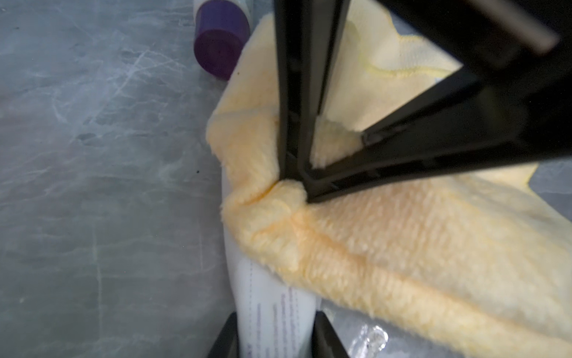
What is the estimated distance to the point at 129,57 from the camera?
0.441 ft

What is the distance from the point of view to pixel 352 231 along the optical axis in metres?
0.082

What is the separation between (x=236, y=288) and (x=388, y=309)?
0.051 metres

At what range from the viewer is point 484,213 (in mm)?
78

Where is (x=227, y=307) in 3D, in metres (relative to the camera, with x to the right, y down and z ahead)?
(-0.024, 0.049, 0.098)

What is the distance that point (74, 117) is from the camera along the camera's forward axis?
11.8 cm

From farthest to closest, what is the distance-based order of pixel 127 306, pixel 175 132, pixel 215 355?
1. pixel 175 132
2. pixel 127 306
3. pixel 215 355

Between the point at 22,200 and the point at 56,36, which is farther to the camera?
the point at 56,36

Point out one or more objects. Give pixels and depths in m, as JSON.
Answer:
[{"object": "folded yellow cloth", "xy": [412, 244], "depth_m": 0.076}, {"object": "toothpaste tube", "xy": [277, 352], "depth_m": 0.079}]

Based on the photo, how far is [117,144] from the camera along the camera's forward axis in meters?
0.116

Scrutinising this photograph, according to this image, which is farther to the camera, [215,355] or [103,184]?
[103,184]

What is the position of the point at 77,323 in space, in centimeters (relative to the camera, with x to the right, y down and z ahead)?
(-7.8, 5.1, 8.9)

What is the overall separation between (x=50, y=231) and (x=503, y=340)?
16.9cm

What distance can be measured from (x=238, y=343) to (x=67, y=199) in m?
0.092

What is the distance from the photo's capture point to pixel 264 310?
83mm

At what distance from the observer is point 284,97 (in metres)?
0.061

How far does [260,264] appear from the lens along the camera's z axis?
8.8cm
